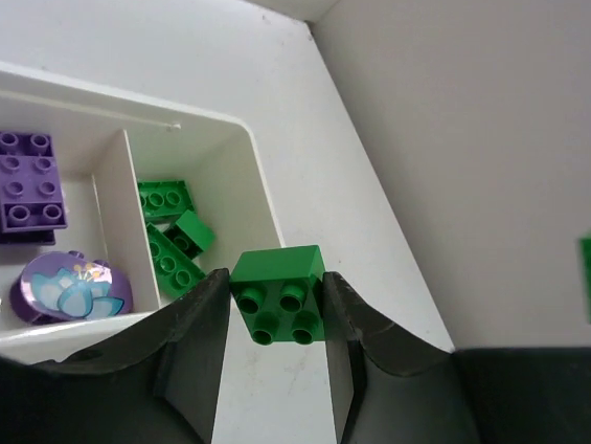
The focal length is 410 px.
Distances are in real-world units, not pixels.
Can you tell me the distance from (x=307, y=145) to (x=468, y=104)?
0.242 metres

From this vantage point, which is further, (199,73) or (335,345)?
(199,73)

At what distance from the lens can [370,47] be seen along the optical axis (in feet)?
2.200

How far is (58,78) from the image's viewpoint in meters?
0.226

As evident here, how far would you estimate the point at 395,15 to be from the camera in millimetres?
637

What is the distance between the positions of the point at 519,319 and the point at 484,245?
0.374 ft

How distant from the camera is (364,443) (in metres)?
0.071

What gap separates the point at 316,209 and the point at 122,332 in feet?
1.361

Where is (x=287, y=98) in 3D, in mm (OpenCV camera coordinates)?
(-11, -164, 553)

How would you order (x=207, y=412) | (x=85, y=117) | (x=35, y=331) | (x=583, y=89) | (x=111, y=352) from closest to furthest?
(x=111, y=352)
(x=207, y=412)
(x=35, y=331)
(x=85, y=117)
(x=583, y=89)

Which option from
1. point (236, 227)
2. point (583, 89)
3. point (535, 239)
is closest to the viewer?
point (236, 227)

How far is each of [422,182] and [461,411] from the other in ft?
2.077

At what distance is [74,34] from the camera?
0.361m

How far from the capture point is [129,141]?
28.6 cm

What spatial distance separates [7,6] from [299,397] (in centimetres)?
40.5

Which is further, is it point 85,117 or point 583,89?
point 583,89

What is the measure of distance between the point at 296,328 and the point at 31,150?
0.679 ft

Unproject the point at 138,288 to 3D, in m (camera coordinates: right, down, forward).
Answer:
(-0.098, 0.042, 0.255)

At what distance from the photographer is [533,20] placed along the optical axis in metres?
0.519

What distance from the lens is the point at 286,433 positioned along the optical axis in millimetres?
342

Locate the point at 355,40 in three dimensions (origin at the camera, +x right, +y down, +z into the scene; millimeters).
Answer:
(99, -301, 686)

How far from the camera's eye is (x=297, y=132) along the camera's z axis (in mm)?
538
